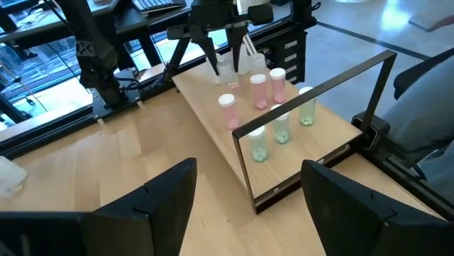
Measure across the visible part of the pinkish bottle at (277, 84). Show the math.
Actual size ≈ 6.4 cm
Opposite edges: (277, 68), (277, 102)
Size in the image = 102 − 68 = 34 px
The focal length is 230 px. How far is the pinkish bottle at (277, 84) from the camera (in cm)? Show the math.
Depth = focal length × actual size ÷ size in the image = 230 × 6.4 ÷ 34 = 43.3 cm
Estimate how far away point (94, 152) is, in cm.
51.7
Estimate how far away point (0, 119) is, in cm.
216.5
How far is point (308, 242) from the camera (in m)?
0.30
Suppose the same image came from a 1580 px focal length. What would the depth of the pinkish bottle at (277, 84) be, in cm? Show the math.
Depth = focal length × actual size ÷ size in the image = 1580 × 6.4 ÷ 34 = 297.4 cm
